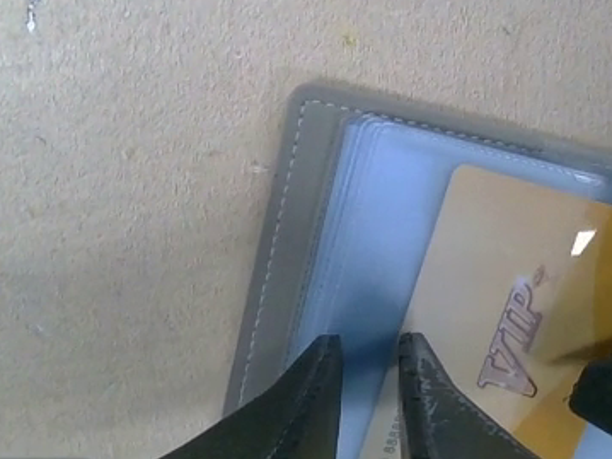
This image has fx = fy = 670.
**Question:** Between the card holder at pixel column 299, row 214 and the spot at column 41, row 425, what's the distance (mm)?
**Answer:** Close to 79 millimetres.

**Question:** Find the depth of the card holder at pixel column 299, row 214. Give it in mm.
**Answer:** Close to 152 millimetres.

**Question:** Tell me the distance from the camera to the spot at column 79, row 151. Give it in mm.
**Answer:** I'd say 146 millimetres.

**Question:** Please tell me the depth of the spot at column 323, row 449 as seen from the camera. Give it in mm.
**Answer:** Somewhere near 107 millimetres.

